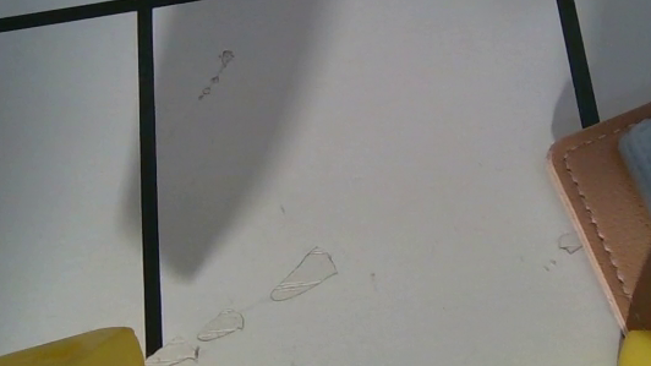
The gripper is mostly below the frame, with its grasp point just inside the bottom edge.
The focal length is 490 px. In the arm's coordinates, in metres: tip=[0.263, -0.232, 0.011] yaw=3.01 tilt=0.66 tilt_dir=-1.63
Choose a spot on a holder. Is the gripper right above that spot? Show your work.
Holder: pixel (595, 224)
Spot straight below the gripper: (380, 349)
Offset right in the image ≈ 0.044 m
Offset up in the image ≈ 0.025 m
Image right, in the arm's axes = (cos(yaw), sin(yaw)) = (cos(3.01), sin(3.01)) = (-0.991, 0.131)
Image up, in the arm's axes = (-sin(yaw), cos(yaw)) = (-0.131, -0.991)
Move = offset right × image right + offset up × image up = 0.044 × (-0.991, 0.131) + 0.025 × (-0.131, -0.991) = (-0.047, -0.019) m
Goal = tip + move = (0.263, -0.232) + (-0.047, -0.019) = (0.216, -0.251) m
Distance to move = √((-0.047)² + (-0.019)²) = 0.051 m
Lined up (within 0.02 m)? 0.051 ≥ 0.02, so no
